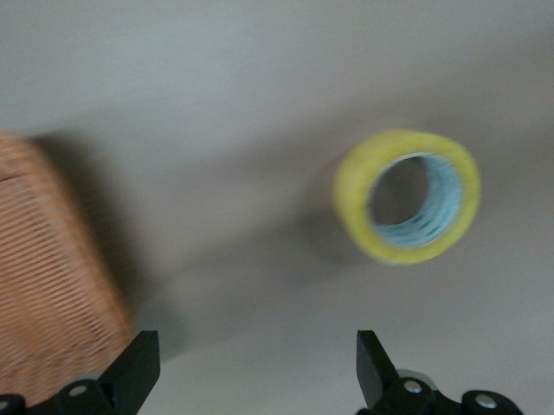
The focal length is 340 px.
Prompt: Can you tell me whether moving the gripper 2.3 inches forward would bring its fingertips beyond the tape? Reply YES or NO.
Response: NO.

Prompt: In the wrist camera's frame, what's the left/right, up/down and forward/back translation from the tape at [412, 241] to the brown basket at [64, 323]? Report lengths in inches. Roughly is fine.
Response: left: 13; down: 3; forward: 1

